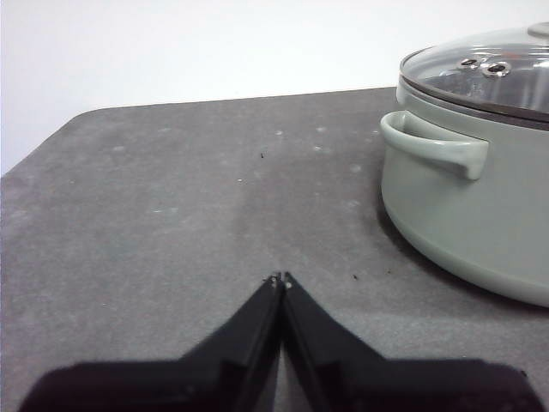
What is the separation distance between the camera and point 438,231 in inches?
10.87

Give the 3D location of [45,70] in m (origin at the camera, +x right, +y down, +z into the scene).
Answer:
(-0.421, -0.244, 0.701)

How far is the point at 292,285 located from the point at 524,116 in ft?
0.57

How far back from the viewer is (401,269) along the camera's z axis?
12.34 inches

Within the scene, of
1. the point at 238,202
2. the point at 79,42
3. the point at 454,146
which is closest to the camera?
the point at 454,146

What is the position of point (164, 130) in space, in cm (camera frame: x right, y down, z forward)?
(-18.6, -12.1, 62.2)

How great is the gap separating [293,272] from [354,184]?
0.520 ft

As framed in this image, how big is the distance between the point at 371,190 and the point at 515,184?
203 millimetres

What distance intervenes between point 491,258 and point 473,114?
93 mm

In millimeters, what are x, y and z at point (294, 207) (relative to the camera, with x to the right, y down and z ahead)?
(14, 1, 403)

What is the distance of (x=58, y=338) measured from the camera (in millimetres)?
274

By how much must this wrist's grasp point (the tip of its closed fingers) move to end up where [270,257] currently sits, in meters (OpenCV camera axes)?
(-0.009, 0.017, 0.203)

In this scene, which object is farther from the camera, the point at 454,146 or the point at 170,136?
the point at 170,136

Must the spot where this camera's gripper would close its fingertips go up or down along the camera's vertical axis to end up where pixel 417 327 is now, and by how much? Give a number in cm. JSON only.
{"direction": "down", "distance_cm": 5.5}

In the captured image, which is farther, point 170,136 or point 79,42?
point 79,42

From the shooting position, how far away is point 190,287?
0.31 meters

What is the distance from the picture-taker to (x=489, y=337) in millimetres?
253

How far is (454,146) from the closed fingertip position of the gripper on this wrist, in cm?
15.1

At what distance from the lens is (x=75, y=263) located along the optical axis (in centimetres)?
34.4

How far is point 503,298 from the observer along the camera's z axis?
27.9cm

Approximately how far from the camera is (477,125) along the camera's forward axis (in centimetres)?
22.8

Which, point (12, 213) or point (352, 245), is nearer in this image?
point (352, 245)

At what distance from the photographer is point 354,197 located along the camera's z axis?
16.20 inches

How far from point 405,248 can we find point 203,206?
0.684ft

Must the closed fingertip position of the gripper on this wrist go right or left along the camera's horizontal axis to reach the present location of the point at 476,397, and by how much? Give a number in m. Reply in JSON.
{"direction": "right", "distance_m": 0.026}

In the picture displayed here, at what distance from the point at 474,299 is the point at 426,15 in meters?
0.62

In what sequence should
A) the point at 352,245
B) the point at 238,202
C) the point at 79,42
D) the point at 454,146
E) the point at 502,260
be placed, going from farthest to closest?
the point at 79,42
the point at 238,202
the point at 352,245
the point at 502,260
the point at 454,146
